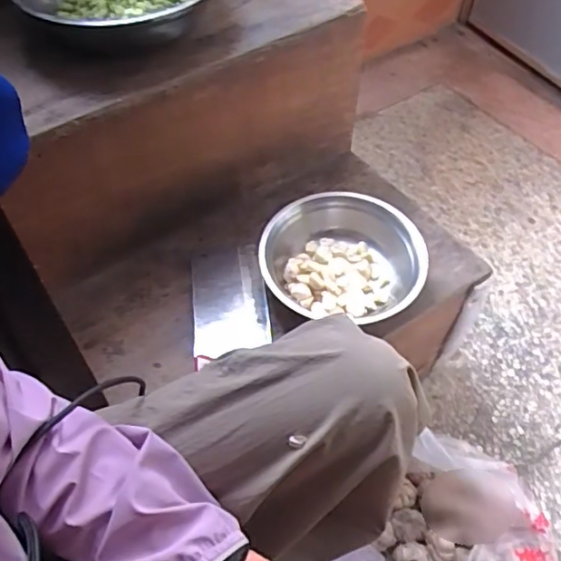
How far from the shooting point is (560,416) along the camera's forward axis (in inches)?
35.81

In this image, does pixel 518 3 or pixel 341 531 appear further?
pixel 518 3

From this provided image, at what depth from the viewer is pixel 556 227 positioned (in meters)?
1.144

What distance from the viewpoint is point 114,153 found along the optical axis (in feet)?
2.102

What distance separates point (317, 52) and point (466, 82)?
34.41 inches

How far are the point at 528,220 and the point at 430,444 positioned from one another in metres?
0.633

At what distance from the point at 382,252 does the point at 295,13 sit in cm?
32.2

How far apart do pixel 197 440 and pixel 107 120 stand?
362mm

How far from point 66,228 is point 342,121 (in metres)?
0.417

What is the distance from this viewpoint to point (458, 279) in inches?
29.32

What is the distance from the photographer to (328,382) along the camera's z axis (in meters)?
0.429

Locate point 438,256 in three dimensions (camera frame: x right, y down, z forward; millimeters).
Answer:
(212, -32, 764)

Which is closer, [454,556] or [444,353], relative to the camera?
[454,556]

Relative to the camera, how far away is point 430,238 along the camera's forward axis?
77.7cm

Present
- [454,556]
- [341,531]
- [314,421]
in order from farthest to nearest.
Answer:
[454,556]
[341,531]
[314,421]

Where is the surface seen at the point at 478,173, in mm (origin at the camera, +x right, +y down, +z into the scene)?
(429, -232, 1230)

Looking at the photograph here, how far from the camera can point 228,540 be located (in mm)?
397

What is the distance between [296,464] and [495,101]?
4.026ft

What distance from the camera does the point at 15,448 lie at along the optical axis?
0.370 m

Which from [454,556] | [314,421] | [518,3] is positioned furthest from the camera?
[518,3]

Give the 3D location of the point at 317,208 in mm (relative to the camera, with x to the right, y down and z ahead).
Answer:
(49, -96, 749)

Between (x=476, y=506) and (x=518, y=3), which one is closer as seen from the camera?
(x=476, y=506)

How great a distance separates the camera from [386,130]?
4.318 ft
